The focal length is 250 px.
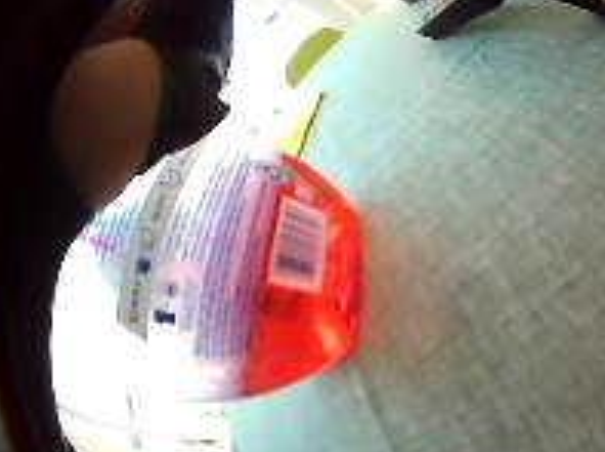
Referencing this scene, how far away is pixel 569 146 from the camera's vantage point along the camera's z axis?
0.145 feet

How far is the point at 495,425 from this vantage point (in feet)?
0.129

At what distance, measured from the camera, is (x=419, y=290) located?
0.272 ft

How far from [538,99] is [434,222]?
0.066 metres

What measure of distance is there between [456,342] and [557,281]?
0.038 metres

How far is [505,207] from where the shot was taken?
0.063 m

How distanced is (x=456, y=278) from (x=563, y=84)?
85mm

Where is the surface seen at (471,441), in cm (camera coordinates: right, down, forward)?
(4.4, 6.5, 4.3)

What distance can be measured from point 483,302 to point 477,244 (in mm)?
20

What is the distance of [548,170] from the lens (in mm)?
51

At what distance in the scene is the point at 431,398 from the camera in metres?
0.062

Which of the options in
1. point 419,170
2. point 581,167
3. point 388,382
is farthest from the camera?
point 419,170

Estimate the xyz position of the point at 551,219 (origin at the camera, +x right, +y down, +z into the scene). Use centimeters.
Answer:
(6.9, -0.5, 4.7)

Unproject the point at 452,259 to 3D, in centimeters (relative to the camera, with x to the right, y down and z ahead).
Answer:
(5.1, 1.1, 7.5)

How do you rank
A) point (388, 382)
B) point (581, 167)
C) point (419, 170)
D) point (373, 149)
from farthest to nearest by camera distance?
point (373, 149), point (419, 170), point (388, 382), point (581, 167)

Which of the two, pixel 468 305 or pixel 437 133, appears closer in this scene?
pixel 468 305

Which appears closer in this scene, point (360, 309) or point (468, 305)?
point (468, 305)

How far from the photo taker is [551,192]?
0.160 feet

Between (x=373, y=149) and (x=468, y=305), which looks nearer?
(x=468, y=305)

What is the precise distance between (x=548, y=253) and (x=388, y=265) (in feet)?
0.213

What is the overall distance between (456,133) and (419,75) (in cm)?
6.6

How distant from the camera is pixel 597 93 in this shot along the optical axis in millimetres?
33

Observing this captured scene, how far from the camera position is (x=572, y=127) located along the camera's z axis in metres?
0.043
